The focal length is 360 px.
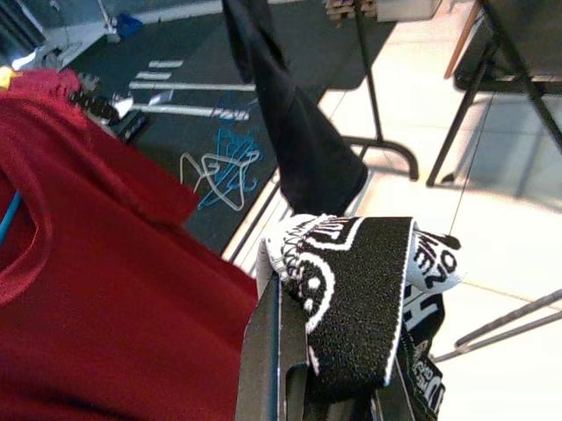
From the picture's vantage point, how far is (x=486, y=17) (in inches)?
27.07

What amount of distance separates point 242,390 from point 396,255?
40 mm

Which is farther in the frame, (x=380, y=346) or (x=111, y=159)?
(x=111, y=159)

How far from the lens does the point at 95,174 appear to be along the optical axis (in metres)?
0.400

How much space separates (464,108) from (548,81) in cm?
16.7

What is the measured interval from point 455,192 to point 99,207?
1012 mm

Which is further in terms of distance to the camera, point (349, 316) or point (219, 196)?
point (219, 196)

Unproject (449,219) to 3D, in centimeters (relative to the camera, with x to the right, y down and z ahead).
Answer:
(48.1, 2.8, 103.5)

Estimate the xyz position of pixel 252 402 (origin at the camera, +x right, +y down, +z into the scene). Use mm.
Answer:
(-6, 35, 64)

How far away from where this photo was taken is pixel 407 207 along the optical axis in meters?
1.103

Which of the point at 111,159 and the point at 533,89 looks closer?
the point at 111,159

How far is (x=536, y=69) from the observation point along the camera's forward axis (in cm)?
73.9

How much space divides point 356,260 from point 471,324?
92.6 centimetres

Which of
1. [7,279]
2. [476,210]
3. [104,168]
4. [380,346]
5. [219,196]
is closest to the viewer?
[380,346]

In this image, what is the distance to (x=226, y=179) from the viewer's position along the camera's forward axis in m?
1.435

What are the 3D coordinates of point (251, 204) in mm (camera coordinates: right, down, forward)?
(-122, -20, 1303)

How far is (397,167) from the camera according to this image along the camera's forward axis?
3.977 feet

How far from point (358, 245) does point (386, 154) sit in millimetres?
1253

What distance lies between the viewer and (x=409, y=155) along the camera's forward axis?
1.089m

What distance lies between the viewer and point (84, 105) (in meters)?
1.257

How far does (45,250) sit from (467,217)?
3.376 feet

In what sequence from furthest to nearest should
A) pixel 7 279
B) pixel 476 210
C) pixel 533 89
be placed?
pixel 476 210 → pixel 533 89 → pixel 7 279

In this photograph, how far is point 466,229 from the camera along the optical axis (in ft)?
3.283
